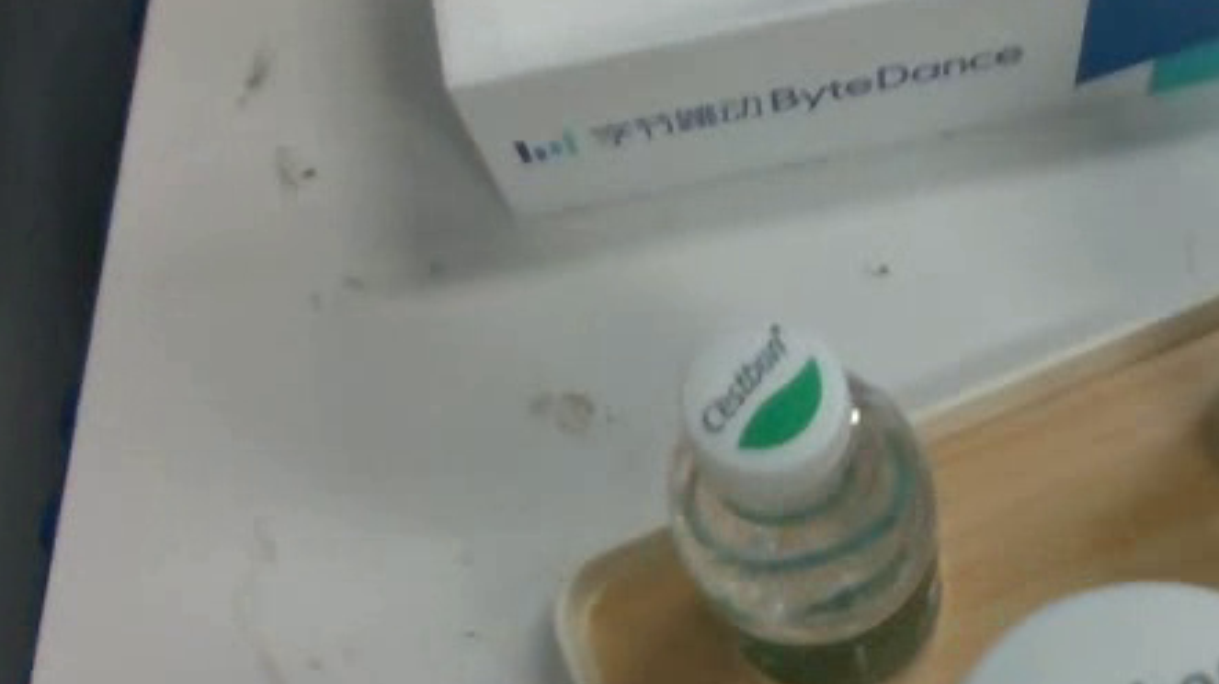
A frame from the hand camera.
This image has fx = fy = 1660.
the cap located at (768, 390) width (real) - 3 centimeters
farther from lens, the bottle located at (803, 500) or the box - the box
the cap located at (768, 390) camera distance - 31 centimeters
